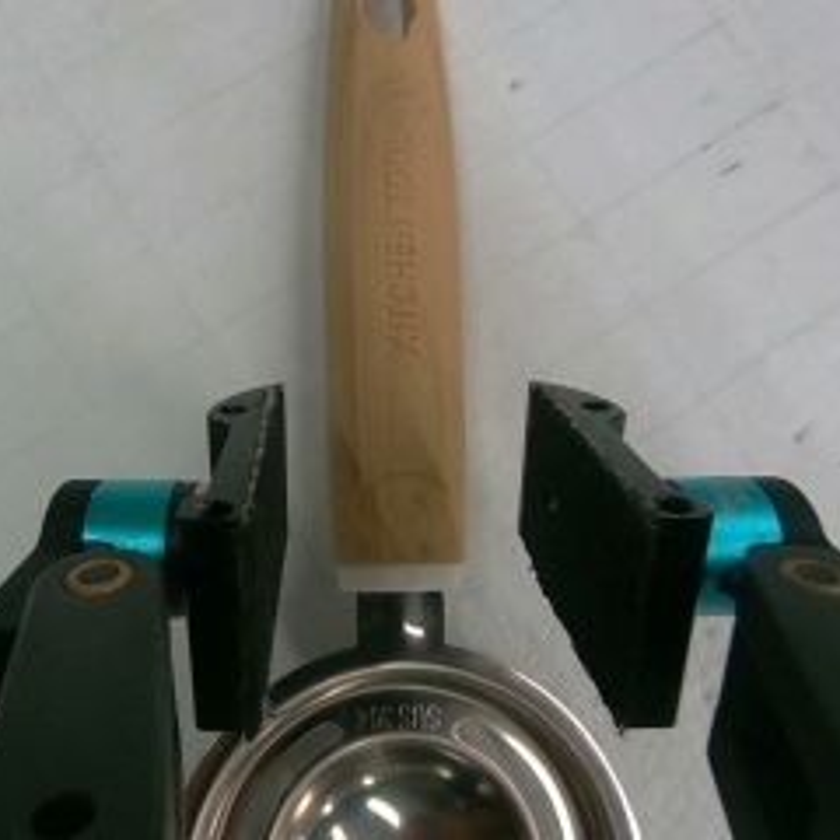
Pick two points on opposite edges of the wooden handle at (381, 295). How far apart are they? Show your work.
Actual size ≈ 2.2 cm
Edges: (325, 297), (458, 293)
Size in the image = √((458 - 325)² + (297 - 293)²) = 133 px
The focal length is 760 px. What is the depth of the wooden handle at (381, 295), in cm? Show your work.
Distance from the camera = focal length · actual size / size in the image = 760 · 2.2 / 133 = 12.6 cm
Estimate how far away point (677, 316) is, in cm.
14.0
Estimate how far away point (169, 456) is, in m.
0.13
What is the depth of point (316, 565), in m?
0.13
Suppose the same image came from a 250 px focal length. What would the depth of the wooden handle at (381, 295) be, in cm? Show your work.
Distance from the camera = focal length · actual size / size in the image = 250 · 2.2 / 133 = 4.1 cm
